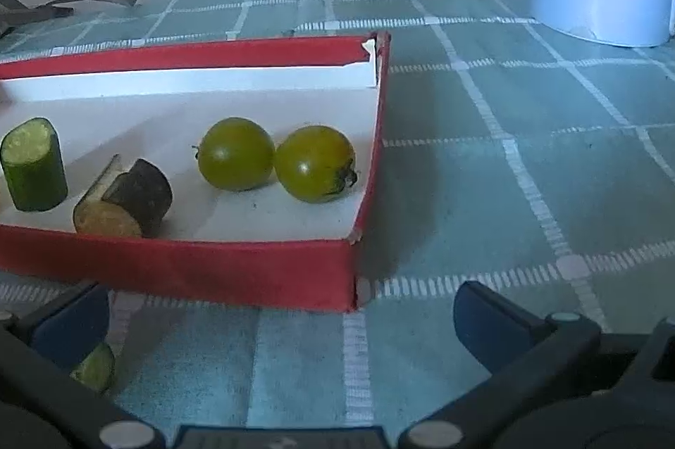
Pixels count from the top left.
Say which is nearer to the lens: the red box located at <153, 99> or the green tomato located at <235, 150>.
the green tomato

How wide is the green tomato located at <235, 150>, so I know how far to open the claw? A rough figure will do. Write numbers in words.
four centimetres

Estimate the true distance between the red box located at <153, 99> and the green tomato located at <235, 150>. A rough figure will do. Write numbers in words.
fourteen centimetres

